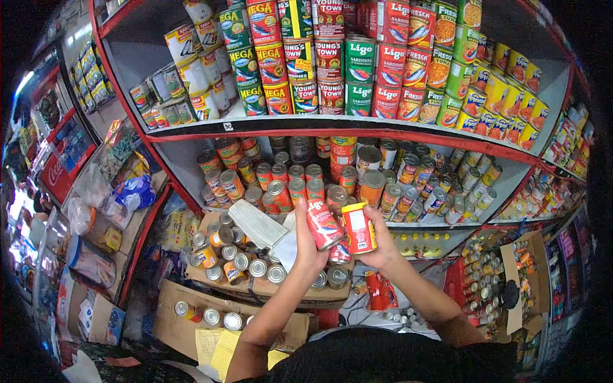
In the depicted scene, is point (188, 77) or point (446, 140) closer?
point (188, 77)

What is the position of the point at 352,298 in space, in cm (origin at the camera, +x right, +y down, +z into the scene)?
(34.1, 76.0, 119.3)

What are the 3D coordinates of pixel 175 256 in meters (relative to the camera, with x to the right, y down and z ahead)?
(-0.564, 0.293, 0.693)

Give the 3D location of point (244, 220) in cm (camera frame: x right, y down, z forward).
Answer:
(-18.7, 9.4, 59.2)

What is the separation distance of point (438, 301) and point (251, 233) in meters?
0.512

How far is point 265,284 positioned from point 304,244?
275 mm

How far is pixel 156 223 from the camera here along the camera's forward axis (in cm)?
75.7

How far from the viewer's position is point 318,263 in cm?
31.8

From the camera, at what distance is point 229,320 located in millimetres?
404

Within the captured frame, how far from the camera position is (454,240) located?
79.9 centimetres

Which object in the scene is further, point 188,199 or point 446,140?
point 188,199

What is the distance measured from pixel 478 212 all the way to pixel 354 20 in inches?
31.46

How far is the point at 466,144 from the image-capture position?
326mm

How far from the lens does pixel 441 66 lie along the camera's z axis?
0.237m

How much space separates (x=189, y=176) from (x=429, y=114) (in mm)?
763

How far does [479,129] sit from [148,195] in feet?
3.073

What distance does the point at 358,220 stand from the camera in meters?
0.324

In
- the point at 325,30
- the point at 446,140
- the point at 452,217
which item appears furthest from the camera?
the point at 452,217

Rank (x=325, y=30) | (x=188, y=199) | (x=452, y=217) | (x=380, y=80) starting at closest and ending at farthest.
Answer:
(x=325, y=30) < (x=380, y=80) < (x=452, y=217) < (x=188, y=199)

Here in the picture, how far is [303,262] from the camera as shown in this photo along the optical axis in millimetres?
310

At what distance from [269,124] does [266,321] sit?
390 millimetres

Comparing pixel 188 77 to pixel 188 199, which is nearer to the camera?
pixel 188 77

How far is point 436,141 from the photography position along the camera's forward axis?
34.4 centimetres
